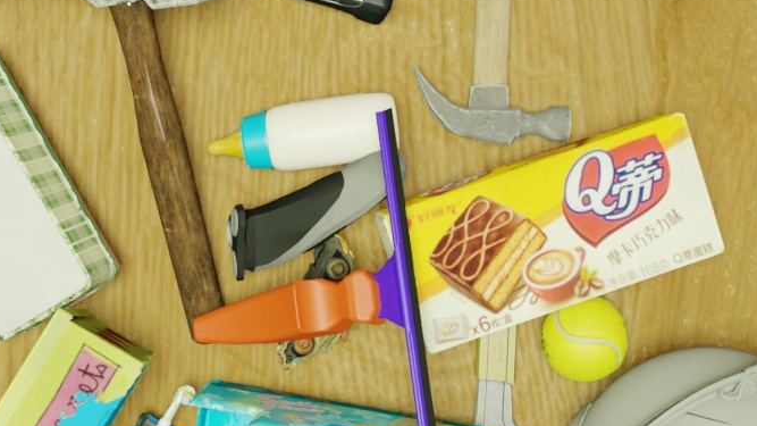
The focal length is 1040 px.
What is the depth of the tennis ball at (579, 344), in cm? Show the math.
Edges: (541, 339), (628, 339)
True size across the line of sight ≈ 6.7 cm
Size in the image = 628 − 541 = 87 px
Distance = focal length × true size ÷ size in the image = 1040 × 6.7 ÷ 87 = 80.1 cm
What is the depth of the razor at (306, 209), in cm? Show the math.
Edges: (230, 245), (384, 186)
True size across the line of sight ≈ 12.4 cm
Size in the image = √((384 − 230)² + (245 − 186)²) = 165 px
Distance = focal length × true size ÷ size in the image = 1040 × 12.4 ÷ 165 = 78.2 cm
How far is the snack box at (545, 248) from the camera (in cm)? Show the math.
Edges: (415, 275), (703, 176)
True size across the line of sight ≈ 22.6 cm
Size in the image = √((703 − 415)² + (275 − 176)²) = 305 px
Distance = focal length × true size ÷ size in the image = 1040 × 22.6 ÷ 305 = 77.1 cm
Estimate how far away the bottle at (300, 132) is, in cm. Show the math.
Edges: (207, 149), (377, 125)
True size across the line of sight ≈ 13.0 cm
Size in the image = √((377 − 207)² + (149 − 125)²) = 172 px
Distance = focal length × true size ÷ size in the image = 1040 × 13.0 ÷ 172 = 78.6 cm
